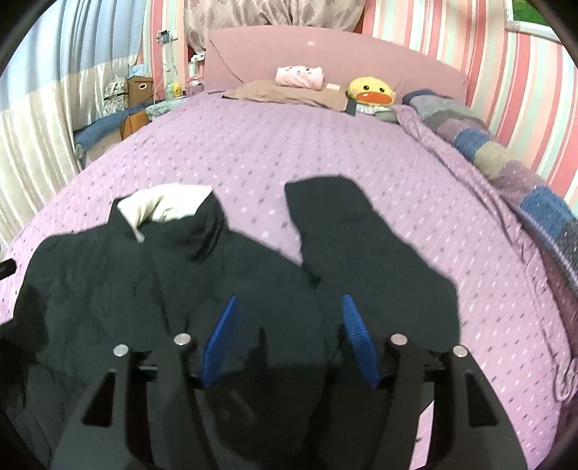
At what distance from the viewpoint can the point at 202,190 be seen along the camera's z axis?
356mm

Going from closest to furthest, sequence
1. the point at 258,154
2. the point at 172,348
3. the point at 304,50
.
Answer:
the point at 172,348 → the point at 258,154 → the point at 304,50

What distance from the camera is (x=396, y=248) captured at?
24.8cm

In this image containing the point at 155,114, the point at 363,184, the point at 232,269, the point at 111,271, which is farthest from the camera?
the point at 155,114

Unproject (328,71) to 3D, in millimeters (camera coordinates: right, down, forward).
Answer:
(249, -1070, 1120)

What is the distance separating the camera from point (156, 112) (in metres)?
1.269

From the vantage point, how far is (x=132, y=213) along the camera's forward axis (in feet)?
0.951

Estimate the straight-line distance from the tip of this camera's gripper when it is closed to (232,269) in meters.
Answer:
0.143

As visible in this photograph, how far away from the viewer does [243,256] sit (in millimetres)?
269

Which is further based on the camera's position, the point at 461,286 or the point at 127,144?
the point at 127,144

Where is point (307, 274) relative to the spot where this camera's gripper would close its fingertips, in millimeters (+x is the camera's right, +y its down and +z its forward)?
(19, 3, 116)

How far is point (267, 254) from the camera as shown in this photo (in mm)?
271

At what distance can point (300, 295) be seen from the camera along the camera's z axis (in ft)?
0.732

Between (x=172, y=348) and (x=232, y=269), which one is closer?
(x=172, y=348)

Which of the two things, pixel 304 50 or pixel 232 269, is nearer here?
pixel 232 269

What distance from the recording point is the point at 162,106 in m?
1.263

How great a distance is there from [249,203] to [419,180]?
0.467 metres

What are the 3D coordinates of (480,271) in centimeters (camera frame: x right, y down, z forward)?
(37.4, 6.6, 31.6)

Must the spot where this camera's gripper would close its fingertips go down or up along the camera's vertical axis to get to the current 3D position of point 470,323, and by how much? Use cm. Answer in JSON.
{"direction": "down", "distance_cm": 9.7}

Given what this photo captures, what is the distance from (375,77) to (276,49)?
2.215 feet

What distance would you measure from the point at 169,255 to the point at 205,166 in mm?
327

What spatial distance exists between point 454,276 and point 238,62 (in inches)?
65.07

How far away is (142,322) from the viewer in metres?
0.158

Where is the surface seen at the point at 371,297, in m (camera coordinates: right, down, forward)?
(0.079, 0.058, 0.201)

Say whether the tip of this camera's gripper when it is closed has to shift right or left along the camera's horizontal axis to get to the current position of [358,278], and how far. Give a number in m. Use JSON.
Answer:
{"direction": "right", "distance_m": 0.069}

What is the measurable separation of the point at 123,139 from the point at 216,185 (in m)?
1.578

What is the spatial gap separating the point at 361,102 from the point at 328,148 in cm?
79.6
